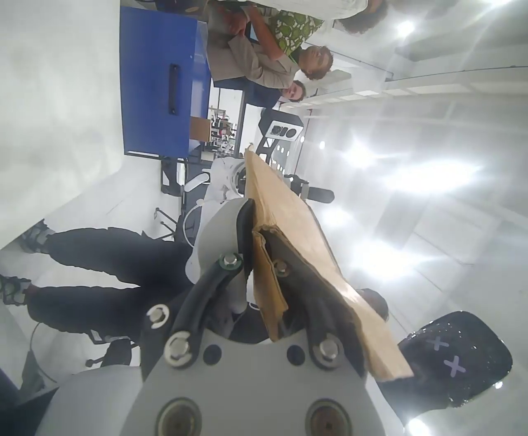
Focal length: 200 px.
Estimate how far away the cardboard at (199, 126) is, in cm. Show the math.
Real span: about 8.2 cm
Edge pixels: (199, 140), (200, 117)
Span in the image = sqrt((200 - 199)^2 + (140 - 117)^2) = 23 px
Depth = focal length * real span / span in the image = 200 * 8.2 / 23 = 71.3 cm
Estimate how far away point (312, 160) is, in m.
7.034
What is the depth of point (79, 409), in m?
0.302
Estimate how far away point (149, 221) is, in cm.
284.2
